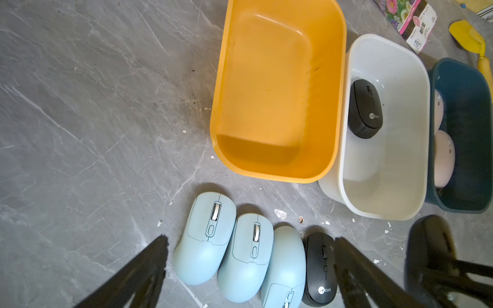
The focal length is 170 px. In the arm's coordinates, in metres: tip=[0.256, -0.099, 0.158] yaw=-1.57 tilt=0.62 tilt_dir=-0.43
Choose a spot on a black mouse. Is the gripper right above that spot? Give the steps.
Black mouse: at (321, 286)
Where the gripper would land: (219, 200)
Gap right in the image ≈ 0.138 m
Gap up in the image ≈ -0.113 m
Image right, in the arm's axes = (cos(yaw), sin(yaw)) = (cos(-1.57), sin(-1.57)) = (0.001, -1.000)
Image up, in the arm's axes = (-sin(yaw), cos(yaw)) = (1.000, 0.001)
Move = gap right × image right + gap up × image up = 0.138 × (0.001, -1.000) + (-0.113) × (1.000, 0.001) = (-0.113, -0.138) m
Goal = tip + move = (0.256, -0.099) + (-0.113, -0.138) = (0.143, -0.237) m
Length of the move = √((-0.113)² + (-0.138)²) = 0.178 m
Lined up (within 0.02 m)? 0.178 ≥ 0.02, so no
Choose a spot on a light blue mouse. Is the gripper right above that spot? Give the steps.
Light blue mouse: at (201, 248)
Where the gripper would land: (219, 200)
Gap right in the image ≈ -0.022 m
Gap up in the image ≈ -0.046 m
Image right, in the arm's axes = (cos(yaw), sin(yaw)) = (cos(-1.57), sin(-1.57)) = (0.001, -1.000)
Image up, in the arm's axes = (-sin(yaw), cos(yaw)) = (1.000, 0.001)
Move = gap right × image right + gap up × image up = -0.022 × (0.001, -1.000) + (-0.046) × (1.000, 0.001) = (-0.046, 0.022) m
Goal = tip + move = (0.256, -0.099) + (-0.046, 0.022) = (0.210, -0.077) m
Length of the move = √((-0.046)² + 0.022²) = 0.051 m
Lined up (within 0.02 m)? 0.051 ≥ 0.02, so no
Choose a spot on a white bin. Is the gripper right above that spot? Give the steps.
White bin: at (375, 179)
Where the gripper would land: (219, 200)
Gap right in the image ≈ 0.284 m
Gap up in the image ≈ 0.018 m
Image right, in the arm's axes = (cos(yaw), sin(yaw)) = (cos(-1.57), sin(-1.57)) = (0.001, -1.000)
Image up, in the arm's axes = (-sin(yaw), cos(yaw)) = (1.000, 0.001)
Move = gap right × image right + gap up × image up = 0.284 × (0.001, -1.000) + 0.018 × (1.000, 0.001) = (0.018, -0.284) m
Goal = tip + move = (0.256, -0.099) + (0.018, -0.284) = (0.274, -0.383) m
Length of the move = √(0.018² + (-0.284)²) = 0.285 m
Lined up (within 0.02 m)? 0.285 ≥ 0.02, so no
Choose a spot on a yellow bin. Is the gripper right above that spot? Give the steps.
Yellow bin: at (276, 116)
Where the gripper would land: (219, 200)
Gap right in the image ≈ 0.089 m
Gap up in the image ≈ 0.113 m
Image right, in the arm's axes = (cos(yaw), sin(yaw)) = (cos(-1.57), sin(-1.57)) = (0.001, -1.000)
Image up, in the arm's axes = (-sin(yaw), cos(yaw)) = (1.000, 0.001)
Move = gap right × image right + gap up × image up = 0.089 × (0.001, -1.000) + 0.113 × (1.000, 0.001) = (0.113, -0.089) m
Goal = tip + move = (0.256, -0.099) + (0.113, -0.089) = (0.369, -0.188) m
Length of the move = √(0.113² + (-0.089)²) = 0.144 m
Lined up (within 0.02 m)? 0.144 ≥ 0.02, so no
